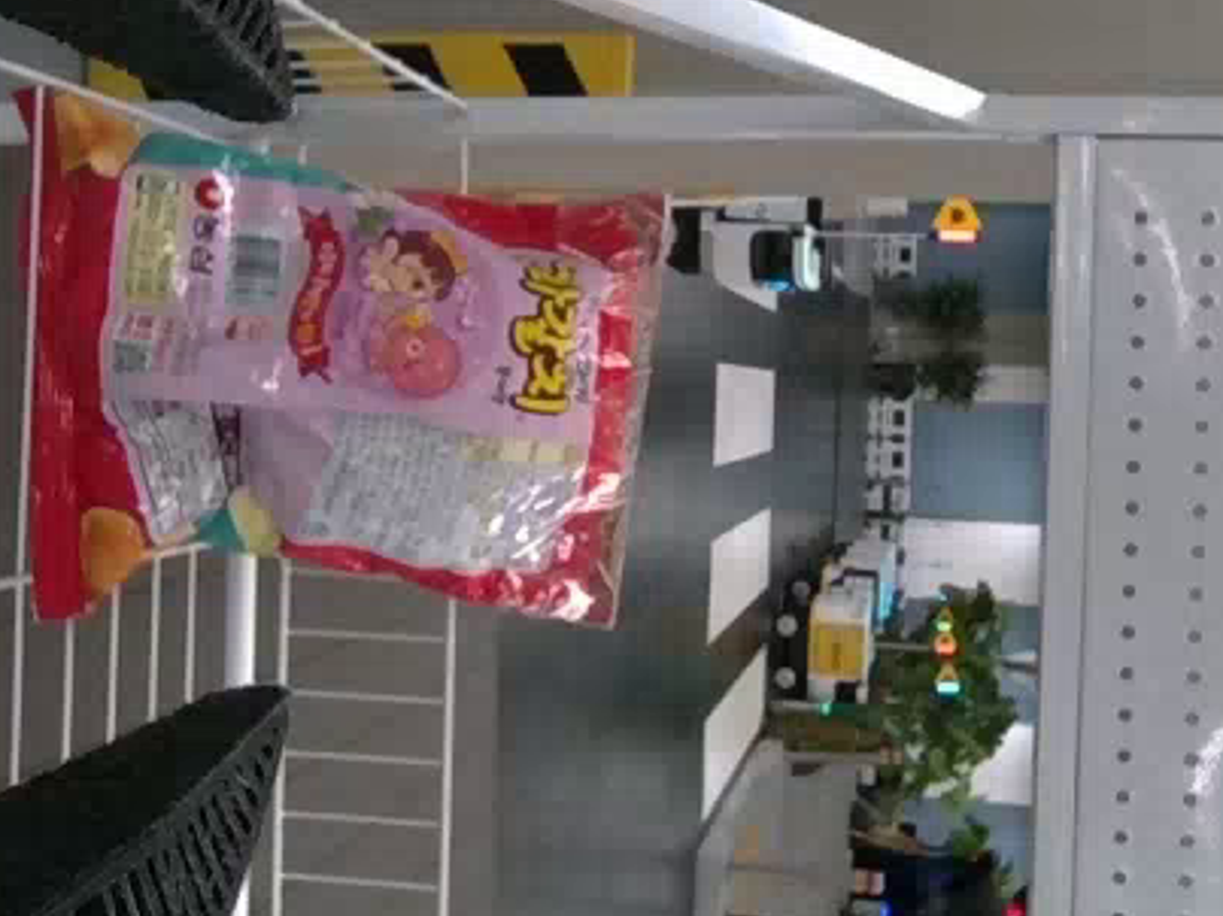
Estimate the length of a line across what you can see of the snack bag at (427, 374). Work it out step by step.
True span ~ 21.5 cm
Endpoints: (39, 353), (646, 386)
Apparent span = sqrt((646 - 39)**2 + (386 - 353)**2) = 608 px
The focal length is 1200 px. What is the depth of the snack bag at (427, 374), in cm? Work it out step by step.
Distance from the camera = focal length * true span / apparent span = 1200 * 21.5 / 608 = 42.4 cm
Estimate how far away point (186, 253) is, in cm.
39.6
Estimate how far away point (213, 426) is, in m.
0.411
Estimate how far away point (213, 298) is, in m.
0.397
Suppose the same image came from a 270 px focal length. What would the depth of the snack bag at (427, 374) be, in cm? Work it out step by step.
Distance from the camera = focal length * true span / apparent span = 270 * 21.5 / 608 = 9.5 cm
